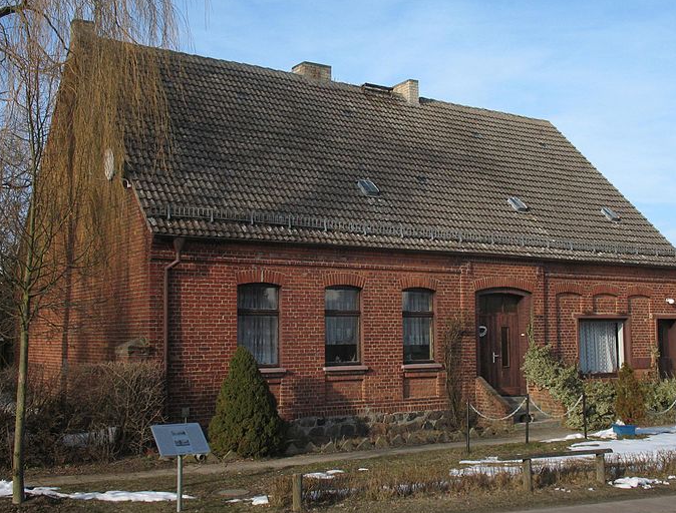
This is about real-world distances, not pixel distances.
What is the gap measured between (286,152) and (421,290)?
4335mm

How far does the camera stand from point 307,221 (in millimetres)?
17182

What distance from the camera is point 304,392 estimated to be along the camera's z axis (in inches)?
663

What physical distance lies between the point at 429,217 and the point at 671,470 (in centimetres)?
851

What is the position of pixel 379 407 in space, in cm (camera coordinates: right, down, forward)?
(88, 318, 1773)

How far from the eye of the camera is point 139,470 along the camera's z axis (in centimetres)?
1348

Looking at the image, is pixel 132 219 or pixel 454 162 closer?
pixel 132 219

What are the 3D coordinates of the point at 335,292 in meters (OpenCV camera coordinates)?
(-0.05, 0.75, 17.77)

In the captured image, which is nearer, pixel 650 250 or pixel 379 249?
pixel 379 249

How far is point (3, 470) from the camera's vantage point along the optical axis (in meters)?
12.7

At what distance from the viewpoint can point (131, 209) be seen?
53.7 feet

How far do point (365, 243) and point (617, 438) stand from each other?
6.33 m

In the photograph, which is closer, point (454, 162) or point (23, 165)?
point (23, 165)

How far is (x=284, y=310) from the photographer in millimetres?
16869

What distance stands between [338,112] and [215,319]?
7.98m

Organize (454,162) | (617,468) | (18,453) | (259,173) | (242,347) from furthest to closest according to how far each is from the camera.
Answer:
(454,162) → (259,173) → (242,347) → (617,468) → (18,453)

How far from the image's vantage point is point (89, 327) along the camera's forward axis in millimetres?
17468

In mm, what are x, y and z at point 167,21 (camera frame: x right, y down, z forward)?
(-2390, -3308, 11953)

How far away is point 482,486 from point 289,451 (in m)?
5.24

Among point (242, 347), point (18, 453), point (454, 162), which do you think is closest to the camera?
point (18, 453)

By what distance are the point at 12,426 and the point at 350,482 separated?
17.9ft

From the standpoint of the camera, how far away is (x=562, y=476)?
12.0 m

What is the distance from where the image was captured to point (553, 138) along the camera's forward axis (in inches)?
1047
